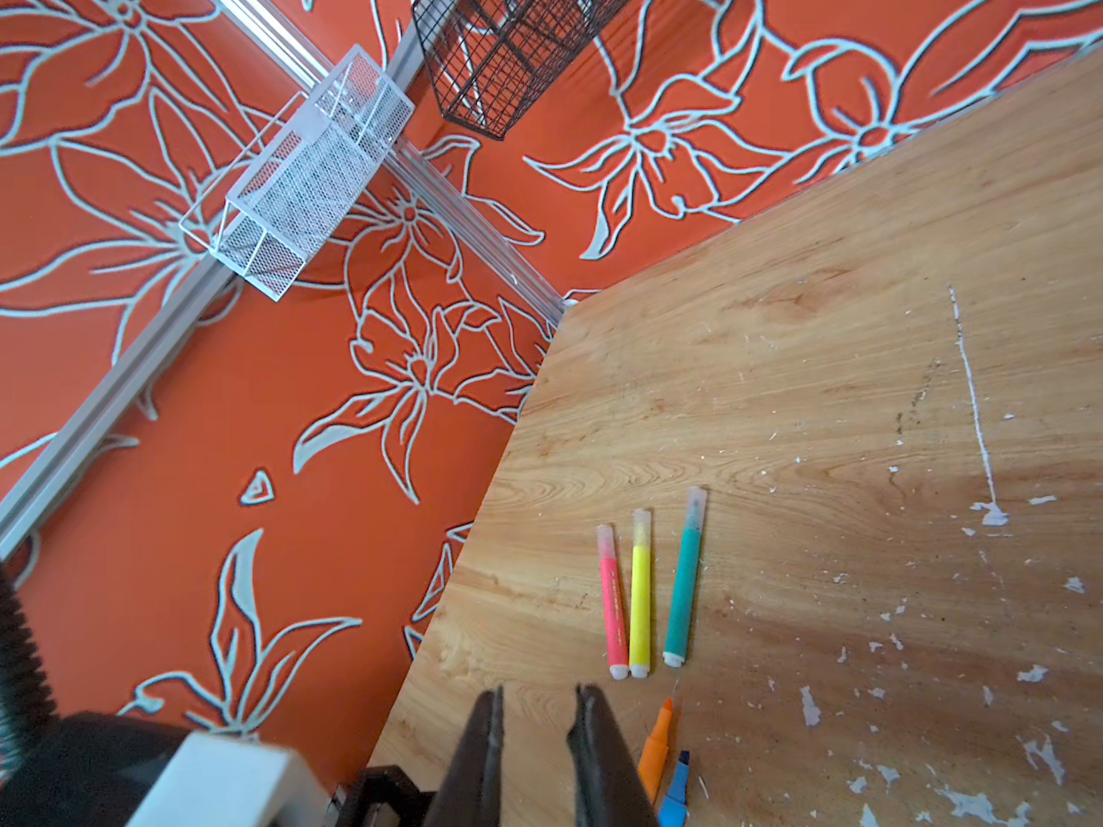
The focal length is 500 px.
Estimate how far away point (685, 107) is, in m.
0.56
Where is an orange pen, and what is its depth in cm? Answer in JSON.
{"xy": [658, 745], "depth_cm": 33.0}
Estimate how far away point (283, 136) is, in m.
0.50
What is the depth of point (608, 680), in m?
0.40
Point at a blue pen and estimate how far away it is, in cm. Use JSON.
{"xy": [673, 809], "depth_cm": 30.4}
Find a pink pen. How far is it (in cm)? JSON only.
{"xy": [604, 528], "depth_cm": 48.4}
